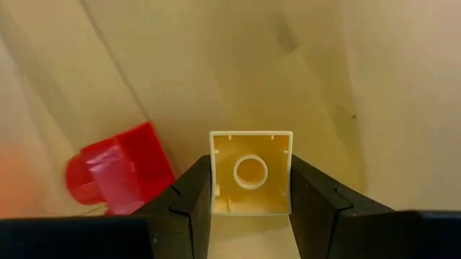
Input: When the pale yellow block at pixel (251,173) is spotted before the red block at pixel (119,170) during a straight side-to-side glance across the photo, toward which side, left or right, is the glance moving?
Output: Left.
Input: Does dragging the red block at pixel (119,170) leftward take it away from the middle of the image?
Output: Yes.
